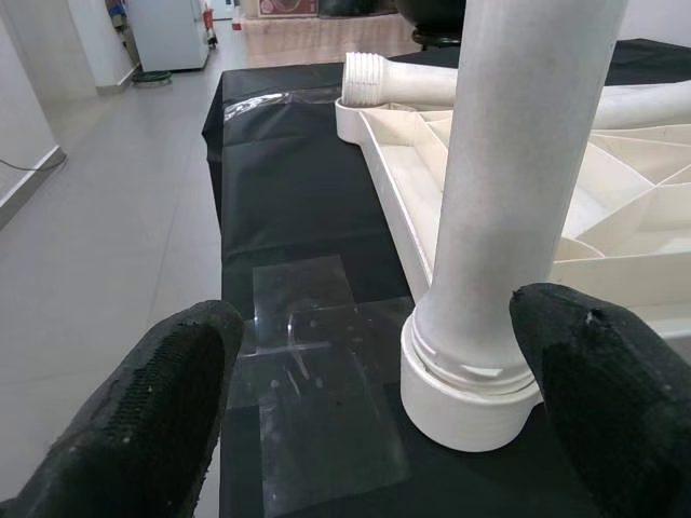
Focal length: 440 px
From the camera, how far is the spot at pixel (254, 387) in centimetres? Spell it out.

Nineteen centimetres

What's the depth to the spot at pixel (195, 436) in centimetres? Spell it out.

Seven centimetres

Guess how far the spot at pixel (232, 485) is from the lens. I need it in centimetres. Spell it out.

Sixteen centimetres

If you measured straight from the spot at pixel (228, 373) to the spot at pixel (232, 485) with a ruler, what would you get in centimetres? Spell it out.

Nine centimetres

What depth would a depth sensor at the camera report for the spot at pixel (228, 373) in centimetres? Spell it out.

Nine centimetres

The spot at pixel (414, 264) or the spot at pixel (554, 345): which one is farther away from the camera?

The spot at pixel (414, 264)

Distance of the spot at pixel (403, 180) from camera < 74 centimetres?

Yes

